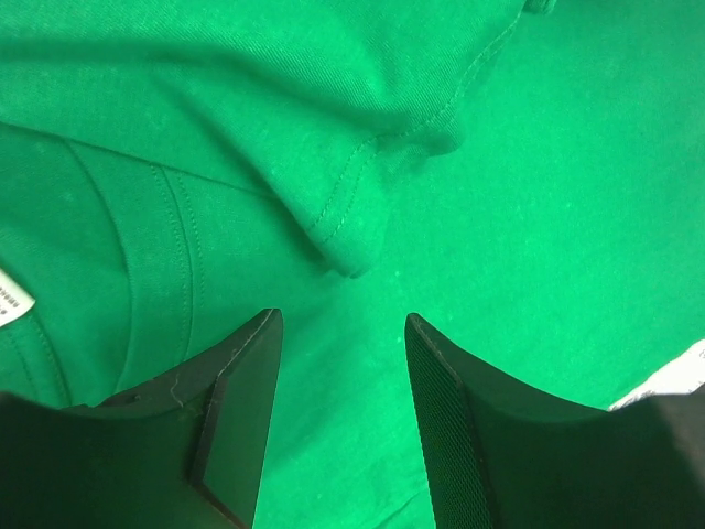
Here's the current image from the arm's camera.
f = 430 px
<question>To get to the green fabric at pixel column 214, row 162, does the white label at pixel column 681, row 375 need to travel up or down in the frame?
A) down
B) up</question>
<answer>B)</answer>
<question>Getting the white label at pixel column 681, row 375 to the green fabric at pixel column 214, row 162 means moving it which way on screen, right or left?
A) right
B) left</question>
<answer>B)</answer>
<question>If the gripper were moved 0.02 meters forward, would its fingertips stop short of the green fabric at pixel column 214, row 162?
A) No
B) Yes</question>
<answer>B)</answer>
